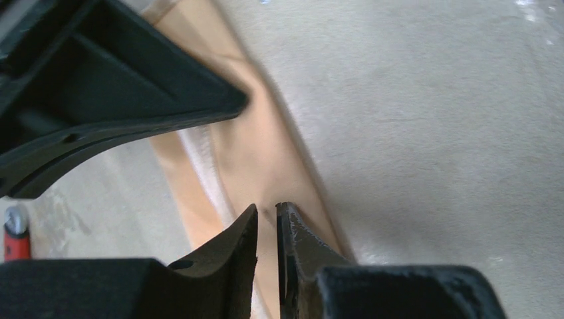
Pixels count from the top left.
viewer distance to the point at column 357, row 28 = 13 cm
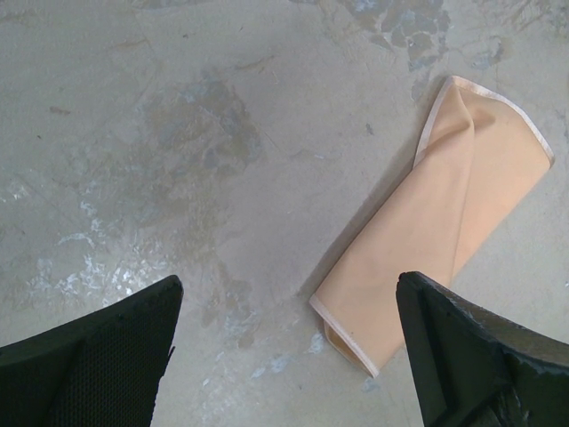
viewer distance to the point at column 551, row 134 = 38 cm
